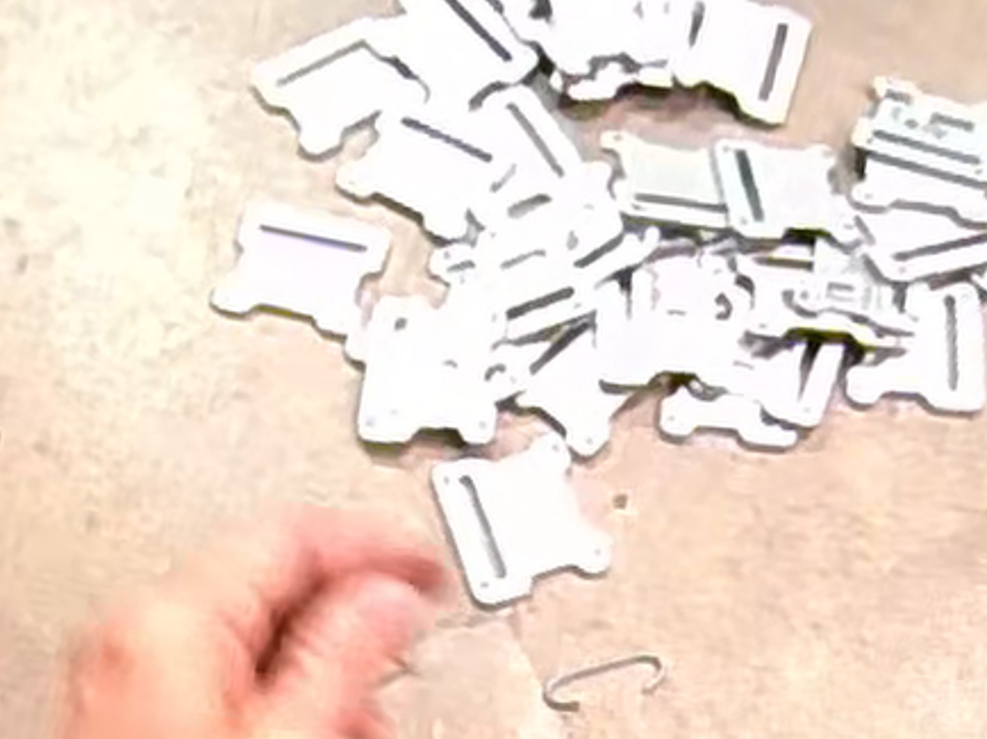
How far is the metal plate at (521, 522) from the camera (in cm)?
51.3
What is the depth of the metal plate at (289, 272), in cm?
55.0
